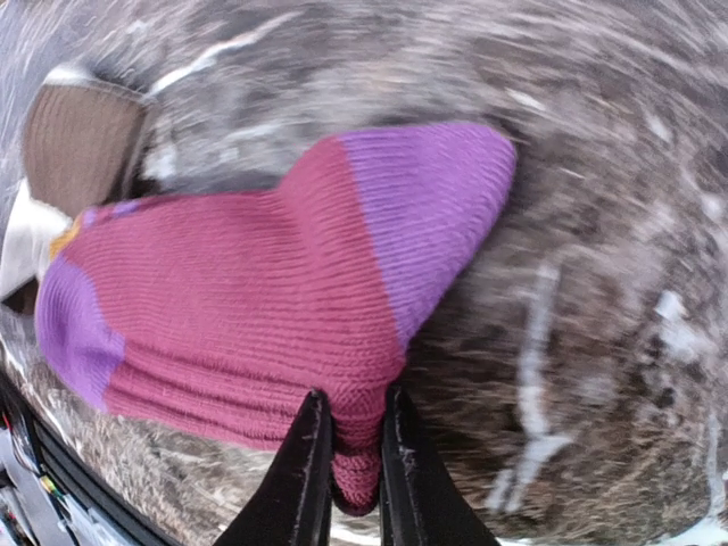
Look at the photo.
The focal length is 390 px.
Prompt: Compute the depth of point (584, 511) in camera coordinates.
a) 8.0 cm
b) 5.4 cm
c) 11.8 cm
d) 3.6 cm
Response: a) 8.0 cm

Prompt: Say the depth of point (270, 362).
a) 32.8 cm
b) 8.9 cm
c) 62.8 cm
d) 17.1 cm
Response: b) 8.9 cm

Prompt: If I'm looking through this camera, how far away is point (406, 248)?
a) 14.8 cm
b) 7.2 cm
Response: b) 7.2 cm

